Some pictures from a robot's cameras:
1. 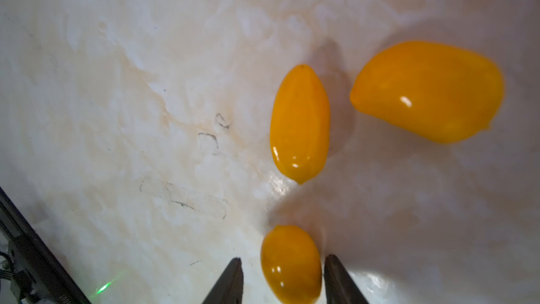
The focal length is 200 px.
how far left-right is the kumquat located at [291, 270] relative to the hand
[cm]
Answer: 0.4 centimetres to the right
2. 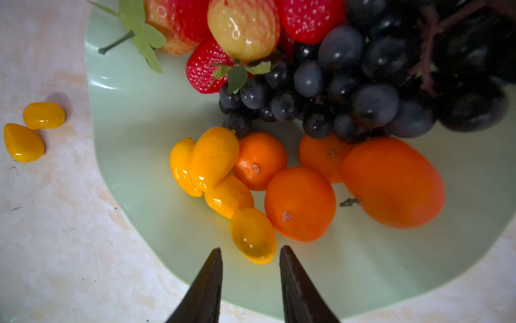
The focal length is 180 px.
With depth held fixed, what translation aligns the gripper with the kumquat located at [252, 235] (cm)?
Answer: 0.2 centimetres to the right; 0.5 centimetres up
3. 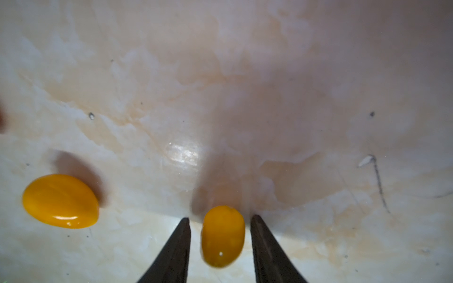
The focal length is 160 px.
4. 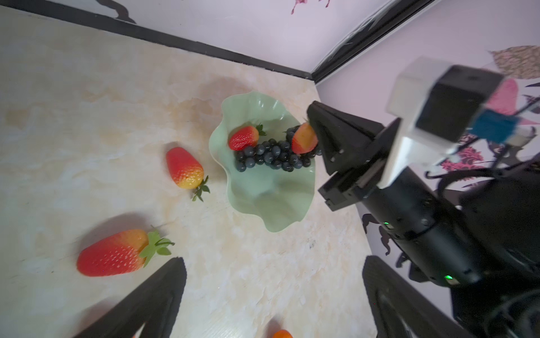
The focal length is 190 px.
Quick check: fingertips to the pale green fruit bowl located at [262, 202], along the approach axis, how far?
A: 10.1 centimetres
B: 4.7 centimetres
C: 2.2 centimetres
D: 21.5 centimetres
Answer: D
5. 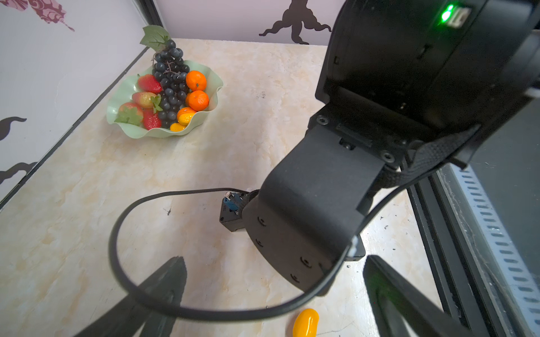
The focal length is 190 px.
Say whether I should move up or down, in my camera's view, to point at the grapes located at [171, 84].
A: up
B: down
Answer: A
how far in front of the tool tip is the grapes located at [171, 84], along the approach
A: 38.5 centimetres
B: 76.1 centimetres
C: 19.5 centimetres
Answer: A
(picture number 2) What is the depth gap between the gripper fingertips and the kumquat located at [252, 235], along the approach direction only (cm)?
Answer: 0.9 centimetres
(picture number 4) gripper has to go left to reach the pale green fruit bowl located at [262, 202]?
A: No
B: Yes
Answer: B
